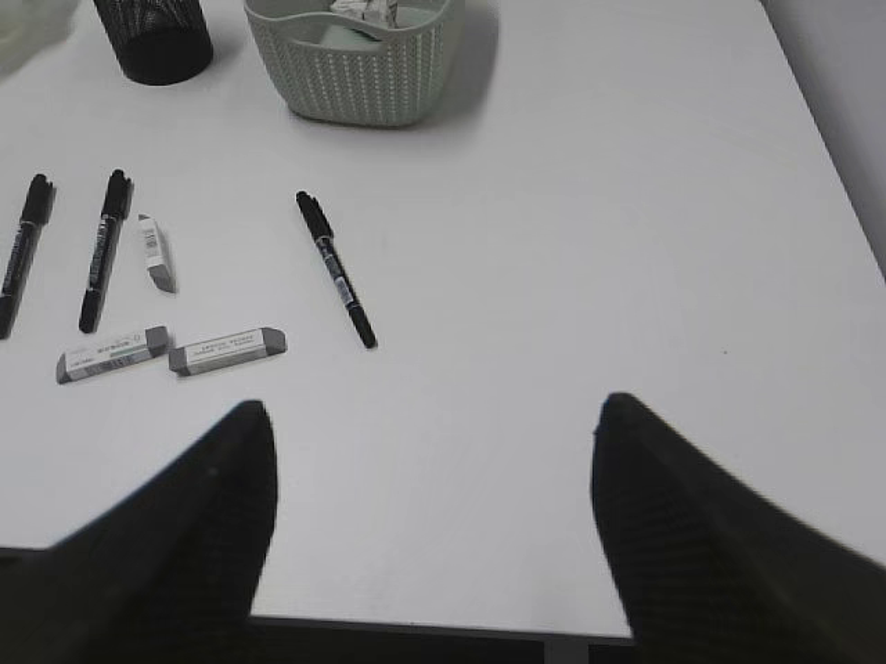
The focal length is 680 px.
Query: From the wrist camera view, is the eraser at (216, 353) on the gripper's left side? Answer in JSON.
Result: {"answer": true}
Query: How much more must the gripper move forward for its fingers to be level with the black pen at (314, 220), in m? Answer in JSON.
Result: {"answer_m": 0.342}
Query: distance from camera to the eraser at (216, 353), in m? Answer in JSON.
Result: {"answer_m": 0.391}
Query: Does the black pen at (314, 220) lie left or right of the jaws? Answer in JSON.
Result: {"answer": "left"}
